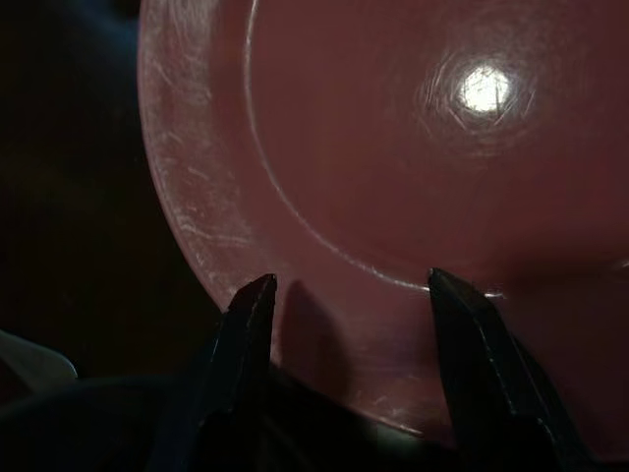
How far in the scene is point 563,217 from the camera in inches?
3.99

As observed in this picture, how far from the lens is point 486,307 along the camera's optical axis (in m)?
0.081

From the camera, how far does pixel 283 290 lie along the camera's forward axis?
117 mm

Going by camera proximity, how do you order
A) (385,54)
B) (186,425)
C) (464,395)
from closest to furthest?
(186,425) < (464,395) < (385,54)

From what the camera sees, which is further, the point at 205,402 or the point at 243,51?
the point at 243,51

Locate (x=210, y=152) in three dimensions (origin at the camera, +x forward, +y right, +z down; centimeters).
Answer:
(12.7, -3.4, -2.6)

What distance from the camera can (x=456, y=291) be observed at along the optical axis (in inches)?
3.40

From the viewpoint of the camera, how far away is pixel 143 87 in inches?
5.54

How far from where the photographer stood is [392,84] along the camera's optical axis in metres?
0.112

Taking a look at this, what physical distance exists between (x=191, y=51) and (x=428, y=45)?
0.077 metres

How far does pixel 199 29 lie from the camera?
13.0 centimetres

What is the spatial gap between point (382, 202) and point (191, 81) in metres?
0.076

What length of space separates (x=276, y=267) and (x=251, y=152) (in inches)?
1.51

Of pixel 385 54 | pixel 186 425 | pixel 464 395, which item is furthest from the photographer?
pixel 385 54

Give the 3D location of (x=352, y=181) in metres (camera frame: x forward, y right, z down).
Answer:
(0.119, 0.010, -0.016)

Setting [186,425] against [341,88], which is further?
[341,88]

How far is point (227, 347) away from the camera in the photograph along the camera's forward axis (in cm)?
7.4

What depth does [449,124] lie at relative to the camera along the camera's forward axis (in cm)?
10.9

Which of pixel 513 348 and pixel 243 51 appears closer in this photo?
pixel 513 348

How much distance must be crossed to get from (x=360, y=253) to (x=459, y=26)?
6.8 centimetres

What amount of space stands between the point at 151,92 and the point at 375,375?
4.72 inches

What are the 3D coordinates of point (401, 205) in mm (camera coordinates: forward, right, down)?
(114, 24, -9)

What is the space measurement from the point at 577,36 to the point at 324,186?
74mm
